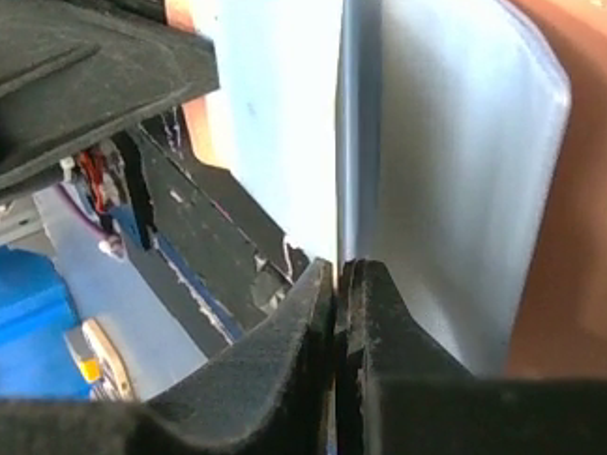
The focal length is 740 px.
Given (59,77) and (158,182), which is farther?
(158,182)

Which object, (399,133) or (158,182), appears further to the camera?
(158,182)

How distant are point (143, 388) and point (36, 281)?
0.221 metres

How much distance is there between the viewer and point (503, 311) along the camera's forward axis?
0.426 feet

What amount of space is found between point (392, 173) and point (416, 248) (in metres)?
0.016

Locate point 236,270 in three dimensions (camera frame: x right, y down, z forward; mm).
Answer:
(-26, 17, 305)

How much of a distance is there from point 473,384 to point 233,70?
0.172m

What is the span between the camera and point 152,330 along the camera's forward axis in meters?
0.505

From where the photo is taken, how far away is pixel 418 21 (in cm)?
12.7

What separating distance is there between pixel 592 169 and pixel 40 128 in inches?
6.15

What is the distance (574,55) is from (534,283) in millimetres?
45

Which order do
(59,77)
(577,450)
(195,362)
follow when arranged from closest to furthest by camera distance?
1. (577,450)
2. (59,77)
3. (195,362)

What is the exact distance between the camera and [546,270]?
0.128m

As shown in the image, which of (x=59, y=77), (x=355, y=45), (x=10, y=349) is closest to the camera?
(x=355, y=45)

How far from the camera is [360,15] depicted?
13.6 cm

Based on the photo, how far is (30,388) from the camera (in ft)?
2.710

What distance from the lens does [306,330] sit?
0.344ft

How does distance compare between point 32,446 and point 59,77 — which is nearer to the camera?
point 32,446

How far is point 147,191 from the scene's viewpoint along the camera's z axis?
0.380m

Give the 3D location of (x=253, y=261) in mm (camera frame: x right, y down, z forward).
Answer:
(-18, 12, 283)

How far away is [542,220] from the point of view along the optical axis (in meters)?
0.124

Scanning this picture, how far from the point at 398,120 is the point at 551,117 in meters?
0.043

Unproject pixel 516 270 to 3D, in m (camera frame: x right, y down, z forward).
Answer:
(0.036, 0.007, 0.123)
